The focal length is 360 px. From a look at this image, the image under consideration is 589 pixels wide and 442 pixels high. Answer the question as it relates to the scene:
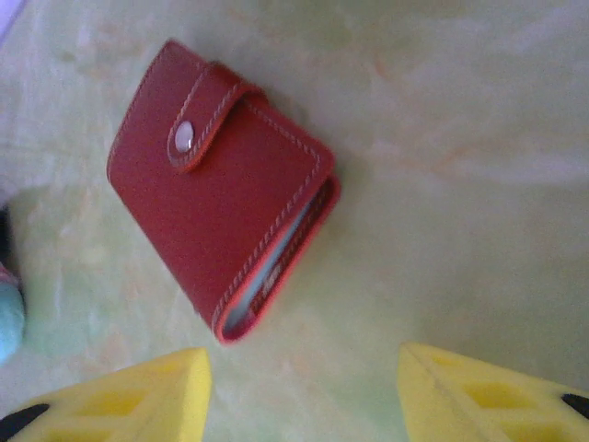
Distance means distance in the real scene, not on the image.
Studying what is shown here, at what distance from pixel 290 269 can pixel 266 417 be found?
0.058 meters

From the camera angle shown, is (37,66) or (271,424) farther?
(37,66)

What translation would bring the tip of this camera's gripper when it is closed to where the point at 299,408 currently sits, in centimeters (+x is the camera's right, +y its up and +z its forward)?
(-0.1, -2.8, 3.0)

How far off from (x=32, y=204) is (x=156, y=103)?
0.216m

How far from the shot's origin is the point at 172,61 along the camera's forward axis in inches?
5.72

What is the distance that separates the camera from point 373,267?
0.352 ft

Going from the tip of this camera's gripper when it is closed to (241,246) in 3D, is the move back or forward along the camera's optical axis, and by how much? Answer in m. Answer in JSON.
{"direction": "forward", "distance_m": 0.021}

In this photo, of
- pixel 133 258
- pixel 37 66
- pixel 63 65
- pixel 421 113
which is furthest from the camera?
pixel 37 66

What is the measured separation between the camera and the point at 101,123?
0.709 ft

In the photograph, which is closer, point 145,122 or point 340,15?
point 340,15

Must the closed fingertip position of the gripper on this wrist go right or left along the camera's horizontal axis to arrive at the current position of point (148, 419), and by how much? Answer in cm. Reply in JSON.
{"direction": "left", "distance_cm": 2.6}

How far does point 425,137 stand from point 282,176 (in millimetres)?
42

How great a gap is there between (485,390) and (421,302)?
0.030 m

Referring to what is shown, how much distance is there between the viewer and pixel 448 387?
0.219 feet

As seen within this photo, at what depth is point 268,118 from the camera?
4.49 inches

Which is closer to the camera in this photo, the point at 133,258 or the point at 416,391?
the point at 416,391

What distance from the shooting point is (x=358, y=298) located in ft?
0.361

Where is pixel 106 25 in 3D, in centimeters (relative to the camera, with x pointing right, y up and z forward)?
(-11.6, 11.9, 21.6)

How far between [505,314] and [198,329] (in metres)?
0.120

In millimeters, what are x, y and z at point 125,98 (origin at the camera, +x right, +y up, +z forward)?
(-96, 69, 199)

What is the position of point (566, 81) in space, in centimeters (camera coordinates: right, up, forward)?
(6.0, 3.1, 7.9)

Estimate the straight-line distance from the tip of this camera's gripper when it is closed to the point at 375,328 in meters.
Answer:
0.026

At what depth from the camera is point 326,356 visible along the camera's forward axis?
11.6 centimetres

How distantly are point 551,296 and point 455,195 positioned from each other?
32mm

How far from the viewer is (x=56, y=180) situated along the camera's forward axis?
0.847 feet

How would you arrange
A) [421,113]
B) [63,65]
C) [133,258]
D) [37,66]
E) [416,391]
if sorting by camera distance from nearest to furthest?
[416,391]
[421,113]
[133,258]
[63,65]
[37,66]

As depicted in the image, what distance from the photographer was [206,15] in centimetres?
15.7
